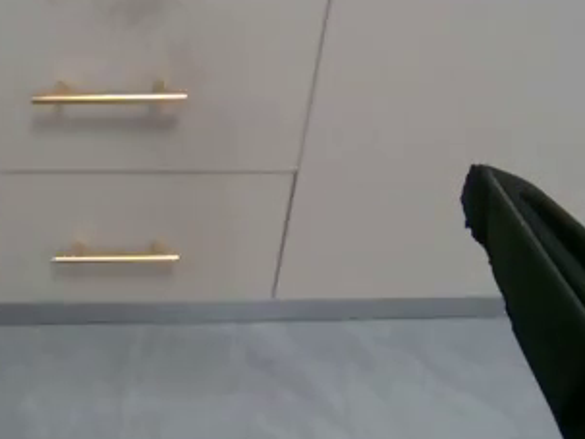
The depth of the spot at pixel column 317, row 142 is 73.5 cm.
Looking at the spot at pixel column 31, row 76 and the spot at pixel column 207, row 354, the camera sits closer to the spot at pixel column 31, row 76.
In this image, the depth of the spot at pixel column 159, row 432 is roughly 80.7 cm.
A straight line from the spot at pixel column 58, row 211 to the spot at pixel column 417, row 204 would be 45.4 cm long.
